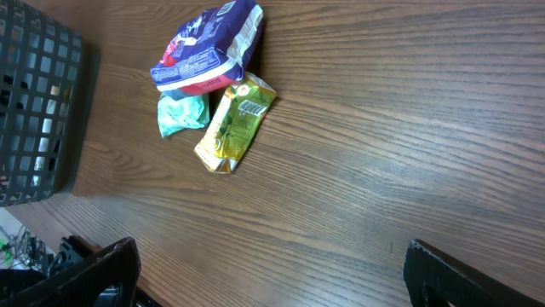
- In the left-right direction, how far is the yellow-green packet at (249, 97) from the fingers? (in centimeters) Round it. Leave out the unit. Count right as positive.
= -3
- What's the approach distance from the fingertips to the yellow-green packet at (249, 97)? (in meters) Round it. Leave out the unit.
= 0.27
